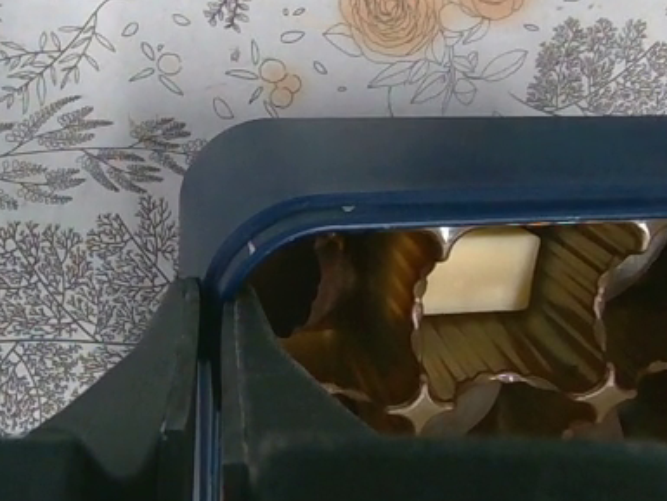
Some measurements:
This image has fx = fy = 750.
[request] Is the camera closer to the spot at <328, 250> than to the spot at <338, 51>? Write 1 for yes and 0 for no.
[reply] 1
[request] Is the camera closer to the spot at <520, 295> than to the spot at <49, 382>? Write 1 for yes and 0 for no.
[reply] 1
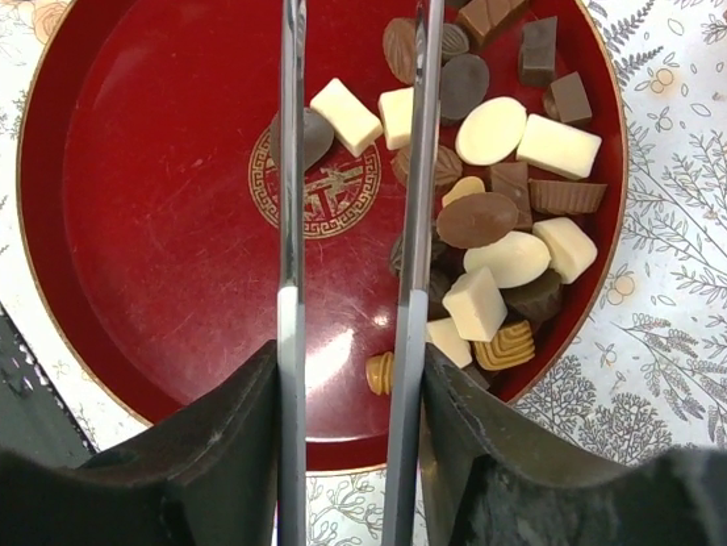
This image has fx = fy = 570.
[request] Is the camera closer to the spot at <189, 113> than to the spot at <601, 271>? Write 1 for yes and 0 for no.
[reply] 0
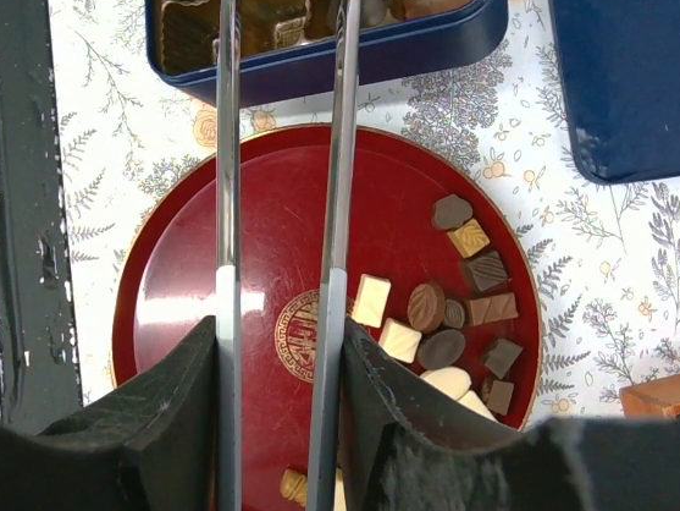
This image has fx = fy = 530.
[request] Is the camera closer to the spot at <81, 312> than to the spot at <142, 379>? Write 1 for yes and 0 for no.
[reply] 0
